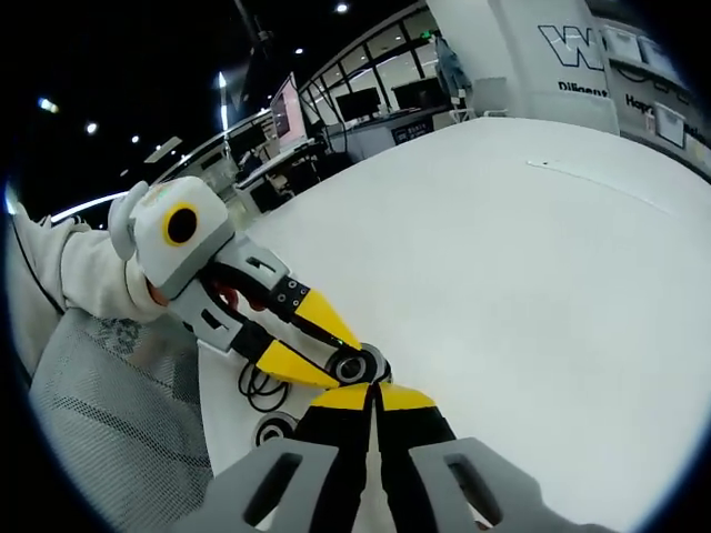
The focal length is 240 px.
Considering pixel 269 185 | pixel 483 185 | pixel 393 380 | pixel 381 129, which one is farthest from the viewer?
pixel 269 185

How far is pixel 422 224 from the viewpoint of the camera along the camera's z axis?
0.862 ft

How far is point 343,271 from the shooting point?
244mm

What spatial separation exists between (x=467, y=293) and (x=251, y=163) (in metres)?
4.006

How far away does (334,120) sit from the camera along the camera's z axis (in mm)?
4190

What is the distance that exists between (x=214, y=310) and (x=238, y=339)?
1.06 inches

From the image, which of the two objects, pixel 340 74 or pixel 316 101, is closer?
pixel 340 74

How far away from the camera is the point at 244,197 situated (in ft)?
11.035

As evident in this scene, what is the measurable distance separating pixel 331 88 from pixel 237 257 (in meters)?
5.536

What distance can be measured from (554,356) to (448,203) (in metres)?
0.226

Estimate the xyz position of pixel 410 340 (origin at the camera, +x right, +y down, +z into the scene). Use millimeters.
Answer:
(30, 47, 156)

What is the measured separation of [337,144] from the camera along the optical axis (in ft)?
7.896

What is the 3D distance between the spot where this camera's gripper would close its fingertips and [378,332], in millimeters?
49

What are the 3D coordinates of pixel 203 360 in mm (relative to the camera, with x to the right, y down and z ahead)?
(-192, 103, 212)

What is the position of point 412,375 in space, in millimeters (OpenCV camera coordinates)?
(28, 65, 135)

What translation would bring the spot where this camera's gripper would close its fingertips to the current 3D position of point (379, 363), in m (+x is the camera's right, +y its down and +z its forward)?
(0.003, -0.009, 0.003)

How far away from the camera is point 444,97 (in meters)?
1.841

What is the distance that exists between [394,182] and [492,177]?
17.3 centimetres

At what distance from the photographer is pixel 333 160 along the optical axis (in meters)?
2.482

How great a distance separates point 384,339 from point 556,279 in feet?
0.473

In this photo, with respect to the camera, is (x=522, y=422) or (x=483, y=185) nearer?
(x=522, y=422)

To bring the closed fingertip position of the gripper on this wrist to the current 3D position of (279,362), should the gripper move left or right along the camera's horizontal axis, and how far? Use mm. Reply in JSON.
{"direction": "left", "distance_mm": 55}

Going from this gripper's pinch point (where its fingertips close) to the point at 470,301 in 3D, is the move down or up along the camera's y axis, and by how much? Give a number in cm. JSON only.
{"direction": "up", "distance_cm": 4.0}

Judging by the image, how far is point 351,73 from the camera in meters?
3.395

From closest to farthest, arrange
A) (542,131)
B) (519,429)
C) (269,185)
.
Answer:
(519,429)
(542,131)
(269,185)

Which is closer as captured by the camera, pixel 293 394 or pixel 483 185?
pixel 293 394

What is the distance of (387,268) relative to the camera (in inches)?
8.86
